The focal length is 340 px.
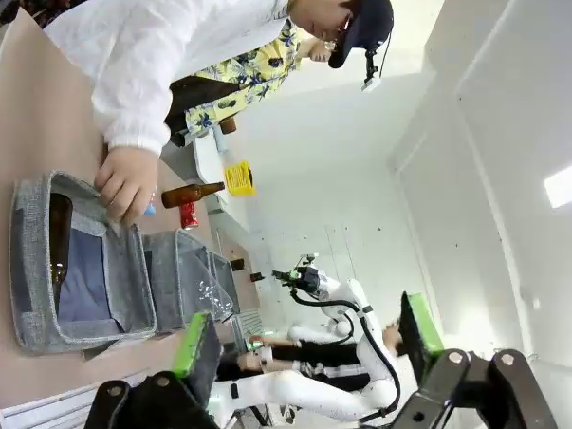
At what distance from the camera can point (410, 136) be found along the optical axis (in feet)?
10.39

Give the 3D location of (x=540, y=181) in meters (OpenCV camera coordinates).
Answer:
(1.480, -0.198, 1.615)

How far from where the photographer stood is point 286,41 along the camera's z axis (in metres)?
1.32

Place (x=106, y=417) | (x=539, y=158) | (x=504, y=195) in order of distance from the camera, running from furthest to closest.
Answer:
(x=504, y=195) > (x=539, y=158) > (x=106, y=417)

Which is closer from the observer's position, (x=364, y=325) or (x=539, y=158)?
(x=364, y=325)

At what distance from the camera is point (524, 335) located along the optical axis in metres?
1.82

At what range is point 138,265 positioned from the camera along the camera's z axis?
59.8 cm

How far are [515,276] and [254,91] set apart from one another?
200.0 centimetres

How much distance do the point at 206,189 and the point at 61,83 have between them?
546 mm

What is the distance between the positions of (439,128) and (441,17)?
934mm

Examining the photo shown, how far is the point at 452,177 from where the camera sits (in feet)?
8.48

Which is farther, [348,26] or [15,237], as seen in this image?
[348,26]

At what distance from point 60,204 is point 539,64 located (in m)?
2.12

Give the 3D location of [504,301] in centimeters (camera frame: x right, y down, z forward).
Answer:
(157.6, 62.3, 208.4)

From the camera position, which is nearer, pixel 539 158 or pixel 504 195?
pixel 539 158

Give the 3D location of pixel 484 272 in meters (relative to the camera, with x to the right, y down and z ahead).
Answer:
(1.527, 0.445, 2.322)

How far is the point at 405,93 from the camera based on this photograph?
2692 millimetres

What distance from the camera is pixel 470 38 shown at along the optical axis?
6.201 ft

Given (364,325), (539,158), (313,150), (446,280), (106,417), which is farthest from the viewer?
(313,150)

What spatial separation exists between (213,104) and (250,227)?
2.44 m

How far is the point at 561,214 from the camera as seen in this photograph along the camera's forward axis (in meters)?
1.47

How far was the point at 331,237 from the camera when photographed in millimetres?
3603

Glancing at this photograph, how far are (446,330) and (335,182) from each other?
196.5cm
